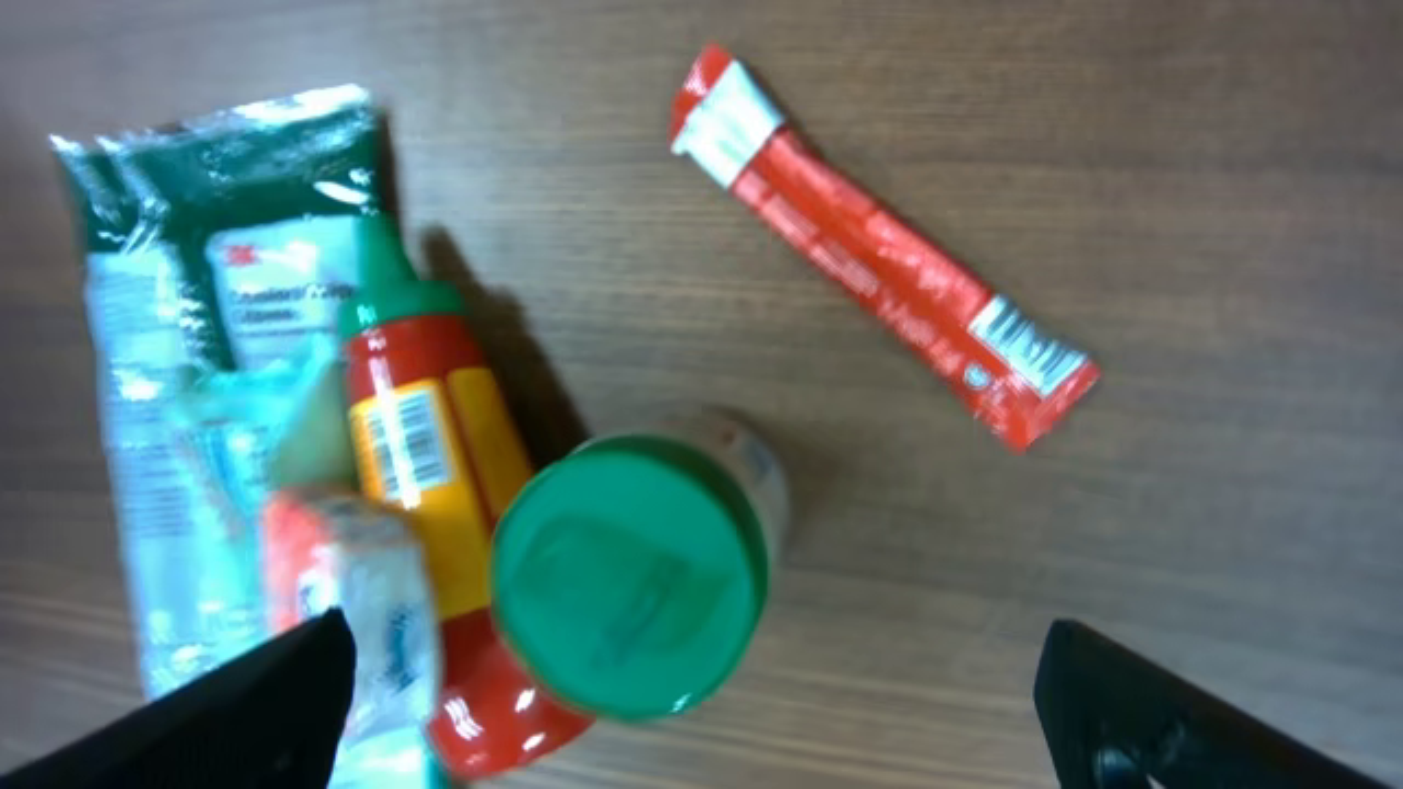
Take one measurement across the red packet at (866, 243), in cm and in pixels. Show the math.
Real size ≈ 15.4 cm
Opposite edges: (685, 86), (1062, 414)
Apparent size = √((1062 - 685)² + (414 - 86)²) = 500 px
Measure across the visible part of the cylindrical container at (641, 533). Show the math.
Real size ≈ 6.3 cm
Opposite edges: (507, 513), (763, 598)
Apparent size = √((763 - 507)² + (598 - 513)²) = 270 px
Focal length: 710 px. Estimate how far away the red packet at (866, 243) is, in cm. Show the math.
Distance from the camera = focal length × real size / apparent size = 710 × 15.4 / 500 = 21.9 cm
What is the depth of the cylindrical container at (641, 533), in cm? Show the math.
Distance from the camera = focal length × real size / apparent size = 710 × 6.3 / 270 = 16.6 cm
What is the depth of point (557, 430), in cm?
25.5
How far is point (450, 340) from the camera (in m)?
0.23
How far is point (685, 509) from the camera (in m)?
0.16
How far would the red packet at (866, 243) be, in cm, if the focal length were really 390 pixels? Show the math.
Distance from the camera = focal length × real size / apparent size = 390 × 15.4 / 500 = 12.0 cm
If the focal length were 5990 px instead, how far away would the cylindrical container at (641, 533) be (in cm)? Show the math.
Distance from the camera = focal length × real size / apparent size = 5990 × 6.3 / 270 = 139.8 cm
